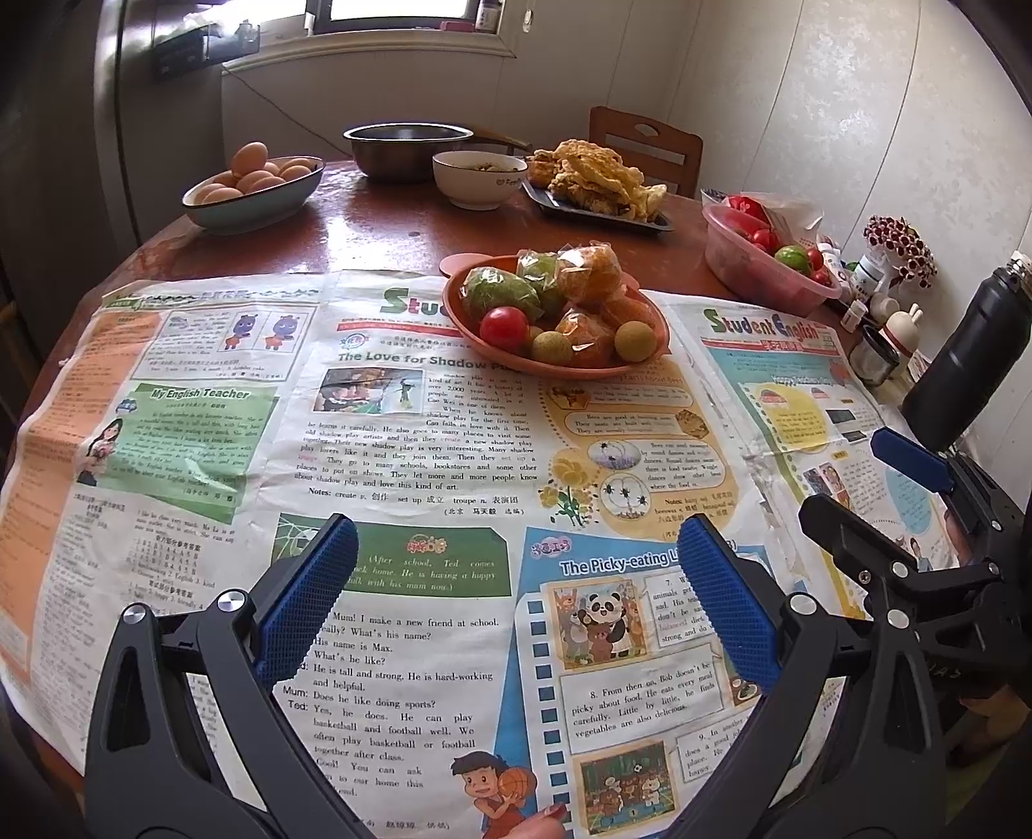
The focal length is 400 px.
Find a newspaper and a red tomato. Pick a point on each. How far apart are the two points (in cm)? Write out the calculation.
Newspaper: pixel (517, 648), depth ≈ 13.7 cm
Red tomato: pixel (503, 327), depth ≈ 21.1 cm
Gap across the image ≈ 13.8 cm
Depth gap = 21.1 − 13.7 = 7.4 cm
Distance = √(gap across the image² + depth gap²) = √(13.8² + 7.4²) = 15.7 cm
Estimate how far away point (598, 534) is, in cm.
17.8
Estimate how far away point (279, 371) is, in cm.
20.9
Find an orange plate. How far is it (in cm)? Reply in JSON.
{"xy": [571, 374], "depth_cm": 21.4}
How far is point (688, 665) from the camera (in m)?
0.137
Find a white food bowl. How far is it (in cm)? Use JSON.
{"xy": [471, 188], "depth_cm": 38.2}
